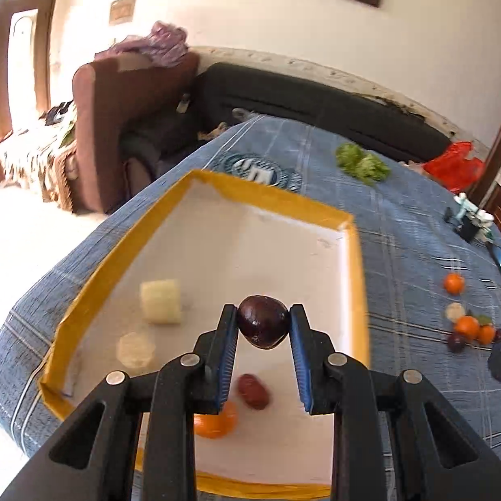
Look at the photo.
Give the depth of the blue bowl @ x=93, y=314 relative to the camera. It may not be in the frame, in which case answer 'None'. None
Tell me the distance from the viewpoint to the yellow-rimmed tray @ x=358, y=258. It may not be in the frame, in which case answer 'None'. about 9.9 inches
